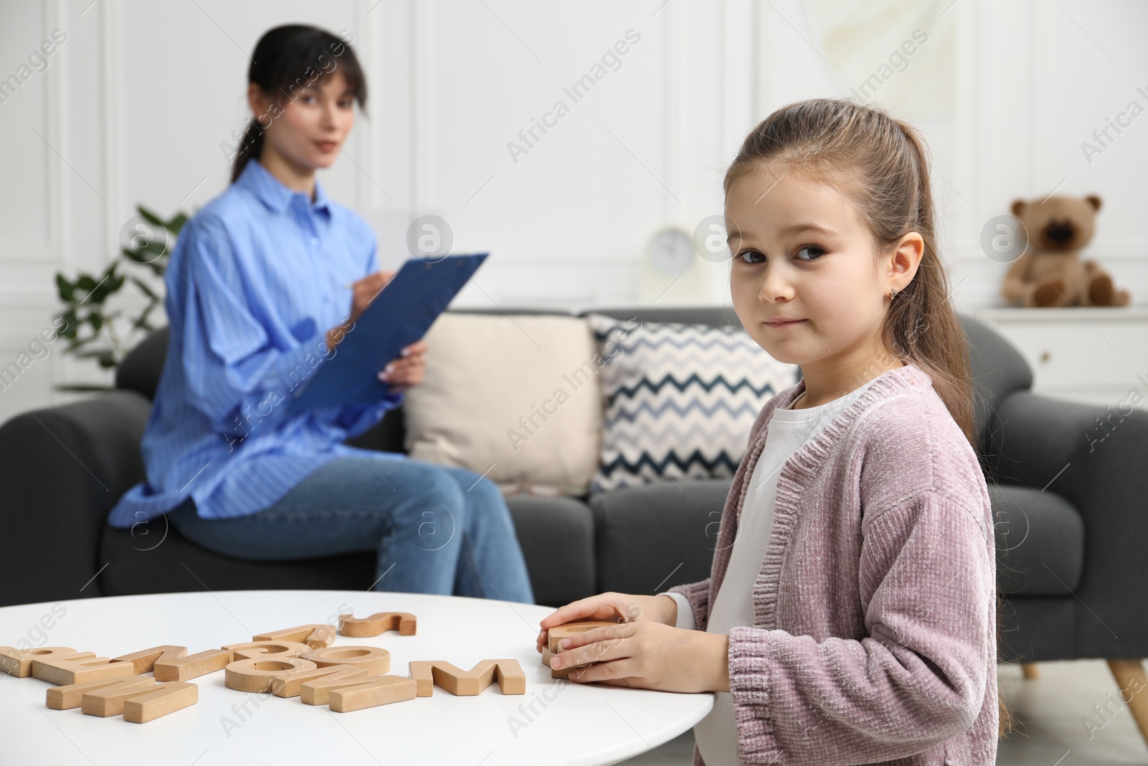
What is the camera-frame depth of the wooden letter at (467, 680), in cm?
237.9
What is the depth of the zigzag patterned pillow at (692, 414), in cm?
414.2
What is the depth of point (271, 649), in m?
2.657
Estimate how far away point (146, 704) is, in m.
2.213
